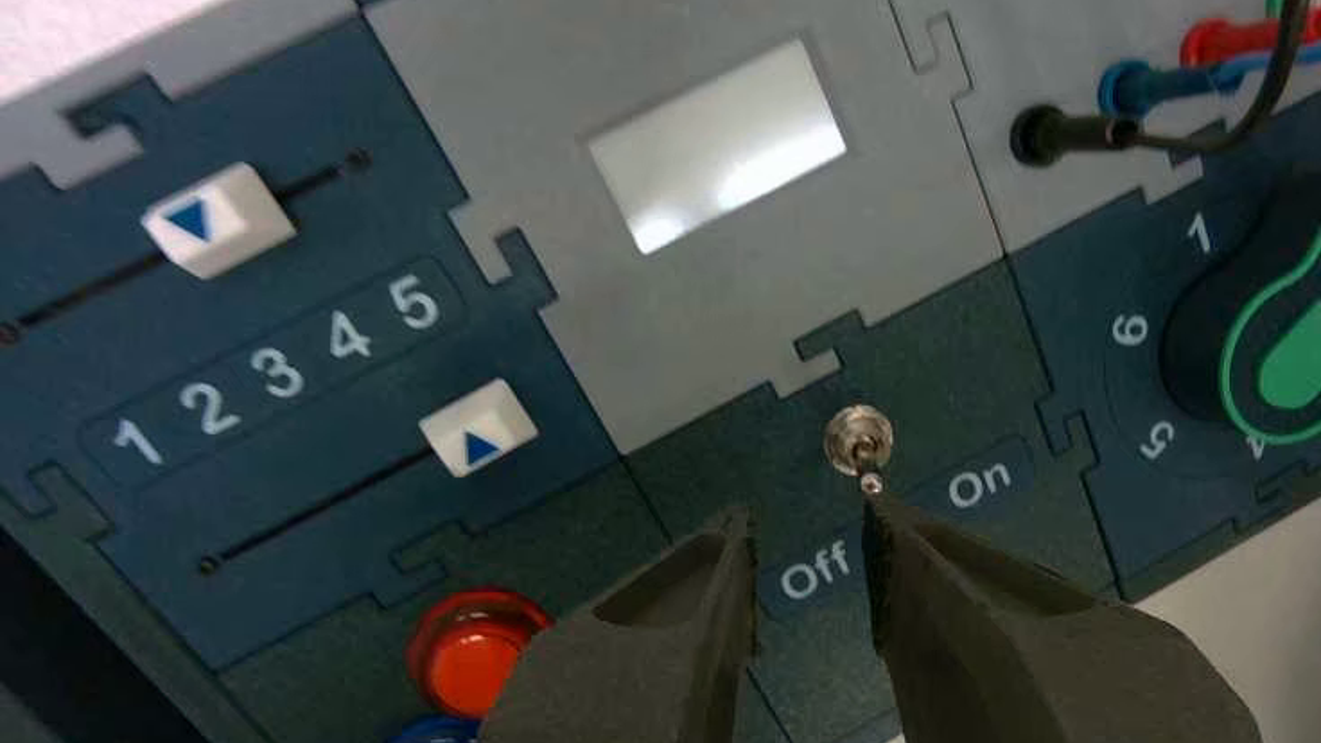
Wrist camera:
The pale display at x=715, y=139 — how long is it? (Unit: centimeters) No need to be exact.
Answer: around 5 centimeters
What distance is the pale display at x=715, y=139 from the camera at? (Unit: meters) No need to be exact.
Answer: around 0.16 meters
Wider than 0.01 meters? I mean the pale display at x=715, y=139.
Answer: yes
